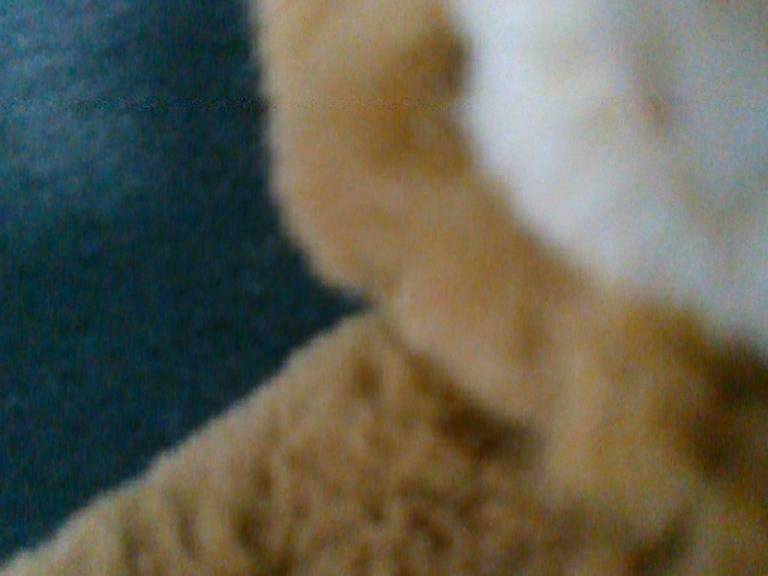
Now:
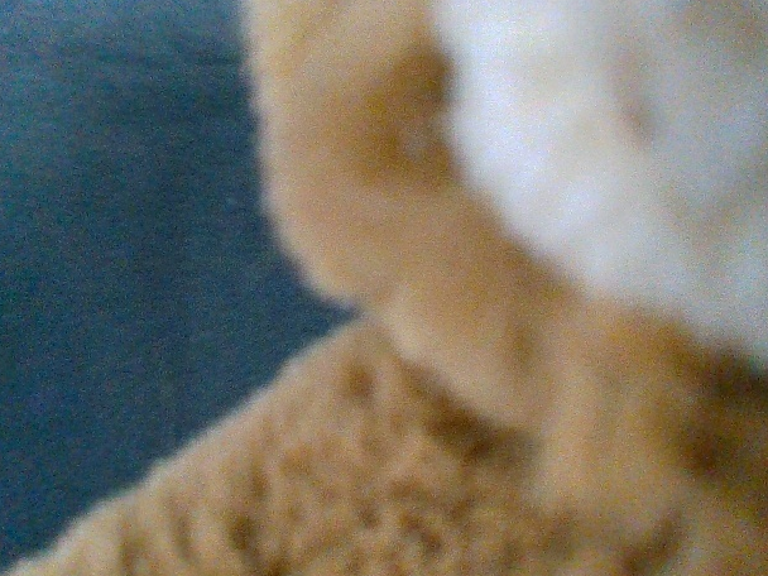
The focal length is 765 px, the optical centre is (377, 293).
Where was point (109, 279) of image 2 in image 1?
out of view
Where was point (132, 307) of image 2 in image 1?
out of view
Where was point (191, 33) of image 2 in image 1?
out of view
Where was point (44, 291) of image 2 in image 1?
out of view
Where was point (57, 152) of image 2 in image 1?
out of view
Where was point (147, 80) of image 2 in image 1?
out of view
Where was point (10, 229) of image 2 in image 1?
out of view
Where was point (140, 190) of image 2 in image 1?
out of view
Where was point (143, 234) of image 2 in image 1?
out of view
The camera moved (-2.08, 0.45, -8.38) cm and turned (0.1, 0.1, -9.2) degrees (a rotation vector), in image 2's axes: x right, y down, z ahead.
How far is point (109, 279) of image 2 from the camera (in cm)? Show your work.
Match in image 1: out of view, so can't triangulate
Depth ≈ 13.9 cm
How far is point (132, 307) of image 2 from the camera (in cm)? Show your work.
Match in image 1: out of view, so can't triangulate
Depth ≈ 13.9 cm
